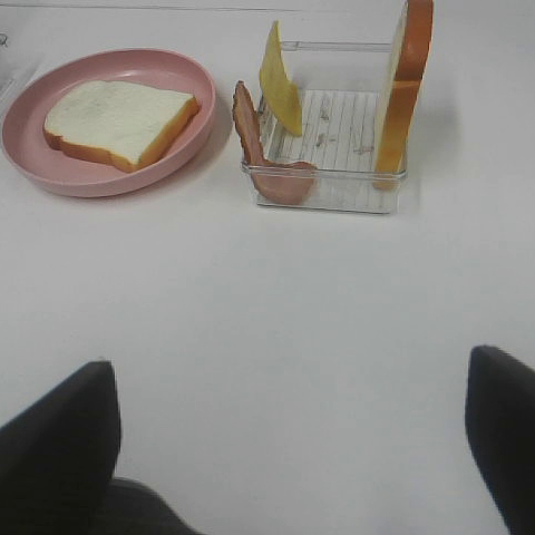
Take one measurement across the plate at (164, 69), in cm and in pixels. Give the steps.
True size ≈ 20.0 cm
Edges: (4, 149), (215, 97)
Size in pixels = √((215 − 4)² + (149 − 97)²) = 217 px
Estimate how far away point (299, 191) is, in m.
0.464
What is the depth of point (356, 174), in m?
0.444
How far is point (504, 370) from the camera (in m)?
0.104
